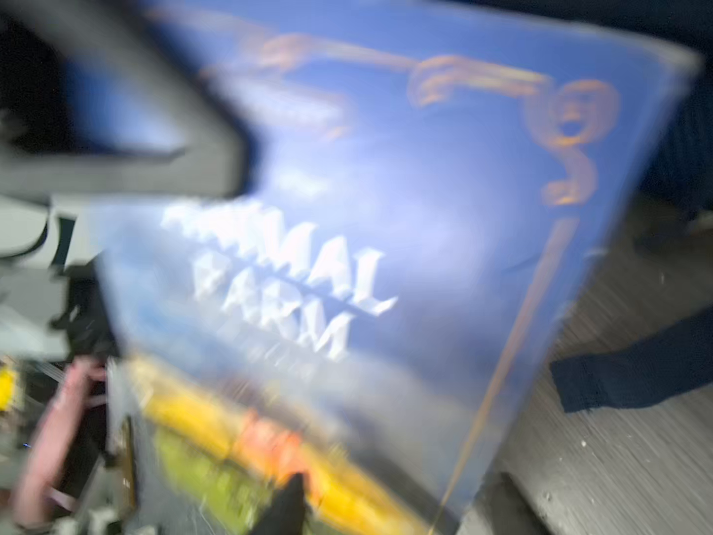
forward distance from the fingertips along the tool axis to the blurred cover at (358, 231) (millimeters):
11
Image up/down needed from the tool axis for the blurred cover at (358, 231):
up
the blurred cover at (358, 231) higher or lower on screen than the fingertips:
higher
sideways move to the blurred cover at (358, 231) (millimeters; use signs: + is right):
-9
